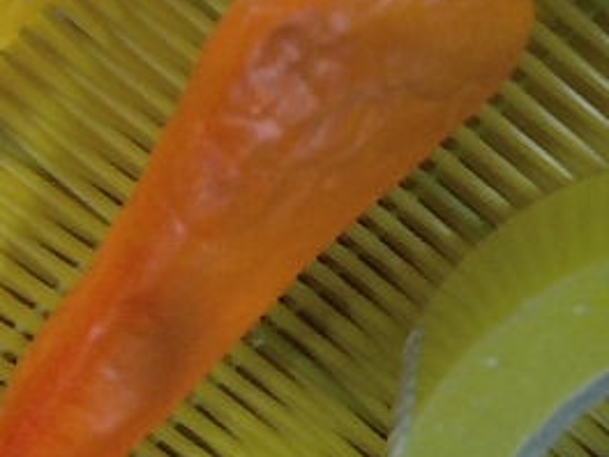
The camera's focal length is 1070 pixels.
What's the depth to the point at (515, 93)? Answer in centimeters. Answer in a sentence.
The depth of the point at (515, 93) is 18.1 cm.

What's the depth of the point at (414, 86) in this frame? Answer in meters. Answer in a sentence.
The z-distance from the camera to the point at (414, 86) is 0.148 m.

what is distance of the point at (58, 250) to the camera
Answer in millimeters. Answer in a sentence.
The point at (58, 250) is at a depth of 198 mm.

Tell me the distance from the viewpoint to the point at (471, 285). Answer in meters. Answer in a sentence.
Relative to the camera, the point at (471, 285) sits at a depth of 0.170 m.

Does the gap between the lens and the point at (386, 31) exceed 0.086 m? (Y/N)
Y.

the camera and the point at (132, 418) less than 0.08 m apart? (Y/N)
N.

